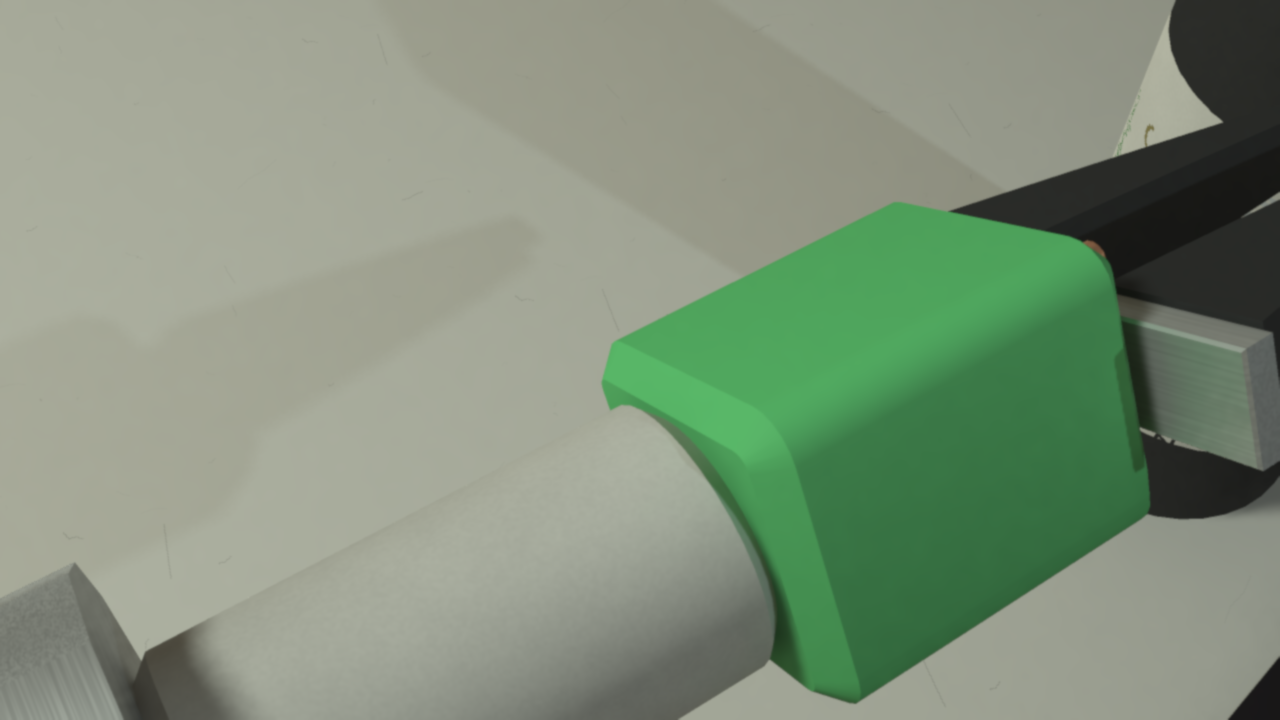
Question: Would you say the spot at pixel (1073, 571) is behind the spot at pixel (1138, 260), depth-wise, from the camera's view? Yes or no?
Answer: Yes

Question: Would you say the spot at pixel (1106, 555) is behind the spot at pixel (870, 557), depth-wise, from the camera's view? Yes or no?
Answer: Yes

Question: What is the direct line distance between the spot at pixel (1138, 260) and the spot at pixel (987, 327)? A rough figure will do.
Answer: Looks like 8 centimeters.

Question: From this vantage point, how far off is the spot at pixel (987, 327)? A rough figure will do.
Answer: It's about 18 centimeters away.

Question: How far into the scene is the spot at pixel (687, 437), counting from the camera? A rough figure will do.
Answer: About 19 centimeters.

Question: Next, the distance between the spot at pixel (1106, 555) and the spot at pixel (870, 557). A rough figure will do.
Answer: About 28 centimeters, straight-line.

